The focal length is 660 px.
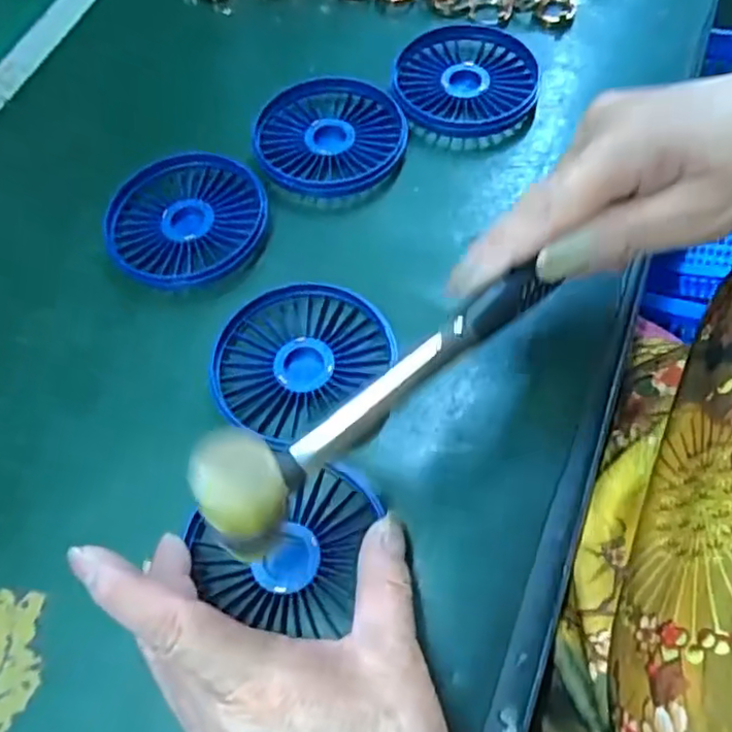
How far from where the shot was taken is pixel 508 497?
296mm

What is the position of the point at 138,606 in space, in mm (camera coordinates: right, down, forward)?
(-75, 80, 217)

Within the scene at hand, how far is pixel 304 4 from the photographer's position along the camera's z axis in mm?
454

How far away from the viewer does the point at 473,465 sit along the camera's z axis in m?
0.302

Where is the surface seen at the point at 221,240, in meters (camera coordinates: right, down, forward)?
(-0.078, -0.067, 0.353)

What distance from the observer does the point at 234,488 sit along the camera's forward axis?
18.0cm

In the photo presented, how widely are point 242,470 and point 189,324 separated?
0.167m

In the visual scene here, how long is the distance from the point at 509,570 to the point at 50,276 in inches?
11.13

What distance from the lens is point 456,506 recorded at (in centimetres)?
29.6

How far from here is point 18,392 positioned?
329mm

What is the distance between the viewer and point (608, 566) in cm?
28.9

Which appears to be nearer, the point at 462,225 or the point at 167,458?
the point at 167,458

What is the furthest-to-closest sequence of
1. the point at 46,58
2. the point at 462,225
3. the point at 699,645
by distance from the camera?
the point at 46,58, the point at 462,225, the point at 699,645

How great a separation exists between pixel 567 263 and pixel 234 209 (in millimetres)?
196

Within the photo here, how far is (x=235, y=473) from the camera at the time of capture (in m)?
0.182

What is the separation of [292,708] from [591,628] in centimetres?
14.0

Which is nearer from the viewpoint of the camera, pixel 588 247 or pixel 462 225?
pixel 588 247

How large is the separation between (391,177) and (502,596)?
0.231 meters

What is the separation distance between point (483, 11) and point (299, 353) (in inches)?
10.71

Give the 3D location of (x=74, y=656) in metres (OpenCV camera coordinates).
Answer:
(-0.121, 0.121, 0.272)

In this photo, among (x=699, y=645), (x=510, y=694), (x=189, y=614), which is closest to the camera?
(x=699, y=645)

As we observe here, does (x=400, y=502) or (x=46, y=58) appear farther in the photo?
(x=46, y=58)

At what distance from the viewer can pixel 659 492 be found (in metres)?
0.229
